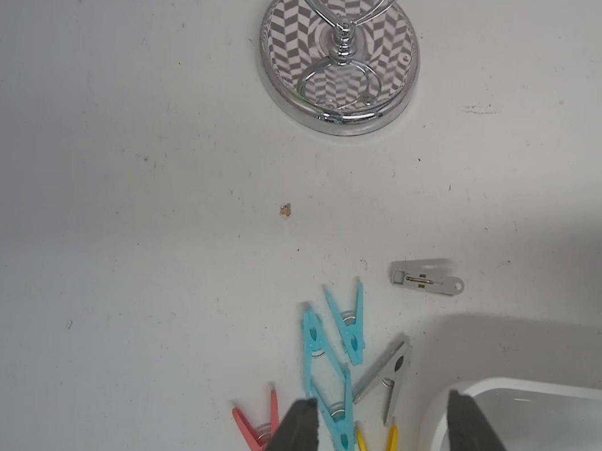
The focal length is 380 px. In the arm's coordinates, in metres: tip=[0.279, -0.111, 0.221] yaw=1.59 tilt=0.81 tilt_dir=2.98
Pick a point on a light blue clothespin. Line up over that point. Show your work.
Light blue clothespin: pixel (337, 418)
Where the gripper would land: (305, 344)
Error right in the image ≈ 0.025 m
Error up in the image ≈ -0.048 m
Image right, in the arm's axes = (cos(yaw), sin(yaw)) = (cos(1.59), sin(1.59)) = (-0.019, 1.000)
Image up, in the arm's axes = (-sin(yaw), cos(yaw)) = (-1.000, -0.019)
Move = error right × image right + error up × image up = 0.025 × (-0.019, 1.000) + (-0.048) × (-1.000, -0.019) = (0.048, 0.026) m
Goal = tip + move = (0.279, -0.111) + (0.048, 0.026) = (0.327, -0.085) m
Length of the move = √(0.048² + 0.026²) = 0.055 m
Lined up before moving (within 0.02 m)? 0.055 ≥ 0.02, so no
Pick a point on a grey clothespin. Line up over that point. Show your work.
Grey clothespin: pixel (386, 371)
Where the gripper would land: (305, 344)
Error right in the image ≈ 0.063 m
Error up in the image ≈ -0.019 m
Image right, in the arm's axes = (cos(yaw), sin(yaw)) = (cos(1.59), sin(1.59)) = (-0.019, 1.000)
Image up, in the arm's axes = (-sin(yaw), cos(yaw)) = (-1.000, -0.019)
Move = error right × image right + error up × image up = 0.063 × (-0.019, 1.000) + (-0.019) × (-1.000, -0.019) = (0.018, 0.063) m
Goal = tip + move = (0.279, -0.111) + (0.018, 0.063) = (0.297, -0.048) m
Length of the move = √(0.018² + 0.063²) = 0.066 m
Lined up before moving (within 0.02 m)? 0.066 ≥ 0.02, so no
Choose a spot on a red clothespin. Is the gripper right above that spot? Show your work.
Red clothespin: pixel (243, 425)
Where the gripper would land: (305, 344)
Error right in the image ≈ -0.041 m
Error up in the image ≈ -0.049 m
Image right, in the arm's axes = (cos(yaw), sin(yaw)) = (cos(1.59), sin(1.59)) = (-0.019, 1.000)
Image up, in the arm's axes = (-sin(yaw), cos(yaw)) = (-1.000, -0.019)
Move = error right × image right + error up × image up = -0.041 × (-0.019, 1.000) + (-0.049) × (-1.000, -0.019) = (0.050, -0.040) m
Goal = tip + move = (0.279, -0.111) + (0.050, -0.040) = (0.329, -0.151) m
Length of the move = √(0.050² + (-0.040)²) = 0.064 m
Lined up (within 0.02 m)? 0.064 ≥ 0.02, so no
